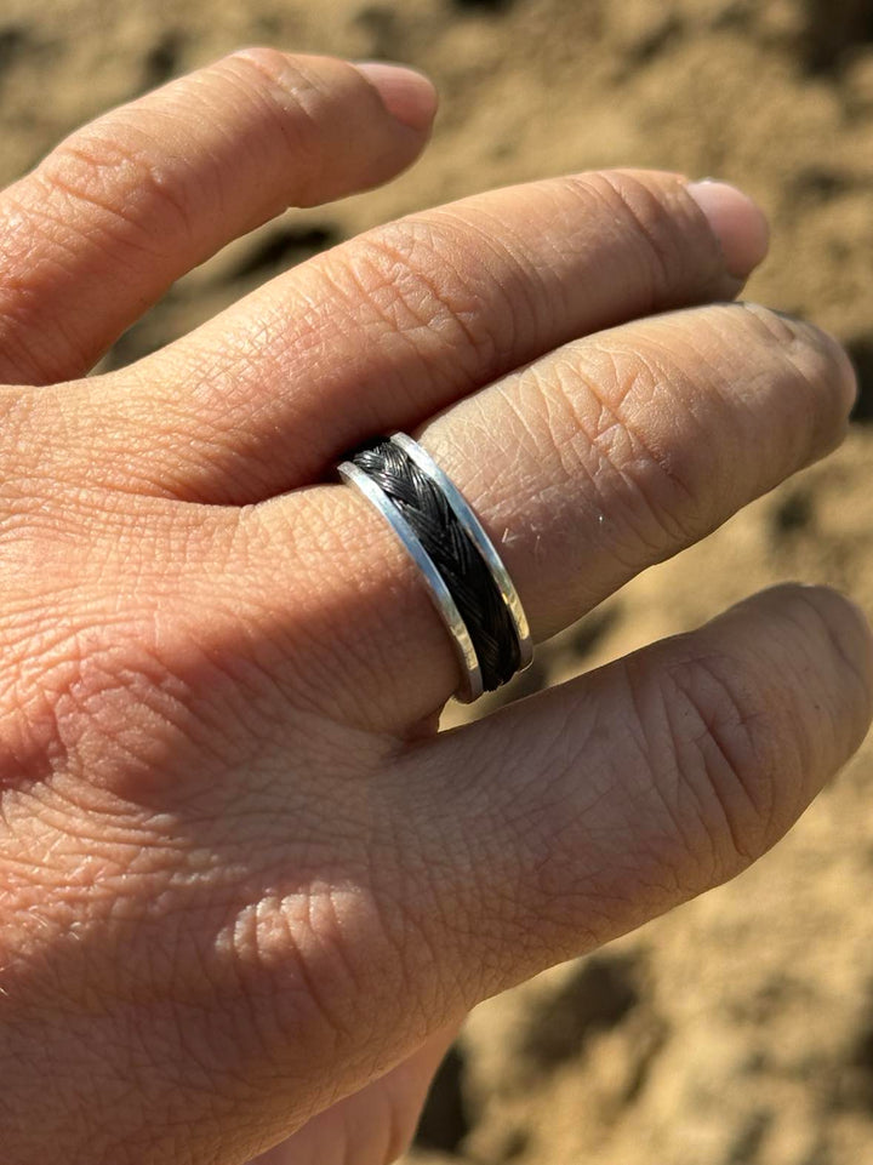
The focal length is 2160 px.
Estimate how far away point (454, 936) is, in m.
0.164
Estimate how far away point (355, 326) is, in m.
0.176
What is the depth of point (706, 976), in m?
0.222
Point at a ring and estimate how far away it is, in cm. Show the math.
Position in the image: (448, 559)
Edges: (380, 438), (513, 675)
Span in the image = √((513 - 380)² + (675 - 438)²) = 272 px
Physical span ≈ 2.1 cm
Distance = focal length × physical span / span in the image = 2160 × 2.1 / 272 = 16.7 cm
